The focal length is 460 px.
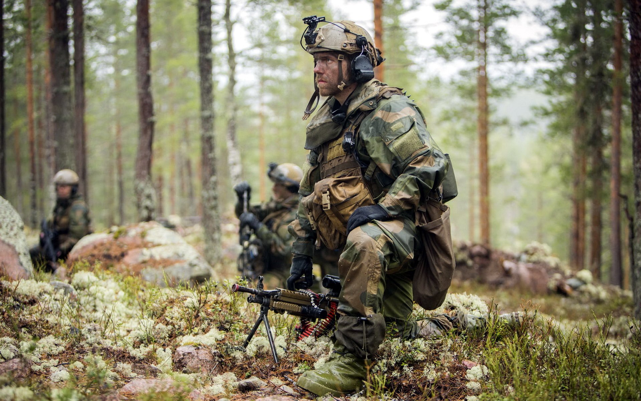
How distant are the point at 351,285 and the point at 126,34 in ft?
84.4

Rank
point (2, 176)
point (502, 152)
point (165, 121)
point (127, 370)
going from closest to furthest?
point (127, 370) < point (2, 176) < point (165, 121) < point (502, 152)

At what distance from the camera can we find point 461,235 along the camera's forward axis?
5403 centimetres

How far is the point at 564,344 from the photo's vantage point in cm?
334

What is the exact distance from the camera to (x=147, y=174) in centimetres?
1031

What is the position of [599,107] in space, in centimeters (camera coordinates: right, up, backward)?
(799, 267, -1324)

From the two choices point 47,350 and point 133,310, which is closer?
point 47,350

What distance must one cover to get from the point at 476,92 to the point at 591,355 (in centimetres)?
1624

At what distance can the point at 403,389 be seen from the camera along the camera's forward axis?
320 centimetres

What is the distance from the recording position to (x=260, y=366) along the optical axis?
11.9 feet

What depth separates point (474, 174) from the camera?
31.3 m

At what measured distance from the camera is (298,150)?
95.5 feet

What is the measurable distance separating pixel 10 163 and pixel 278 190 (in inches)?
1082

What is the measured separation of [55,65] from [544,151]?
3778 cm

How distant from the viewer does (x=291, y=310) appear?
373 centimetres

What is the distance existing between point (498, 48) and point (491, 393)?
15.1 meters

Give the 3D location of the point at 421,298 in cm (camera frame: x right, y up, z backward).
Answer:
(76, -74, -351)

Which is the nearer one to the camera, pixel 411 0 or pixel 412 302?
pixel 412 302

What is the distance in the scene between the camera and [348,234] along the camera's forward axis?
3359 mm

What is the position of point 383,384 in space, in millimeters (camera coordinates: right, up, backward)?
(395, -1153, -2908)

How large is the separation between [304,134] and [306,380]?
26.6m

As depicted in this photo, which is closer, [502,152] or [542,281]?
[542,281]

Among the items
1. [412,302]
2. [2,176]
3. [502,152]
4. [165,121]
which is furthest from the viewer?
[502,152]
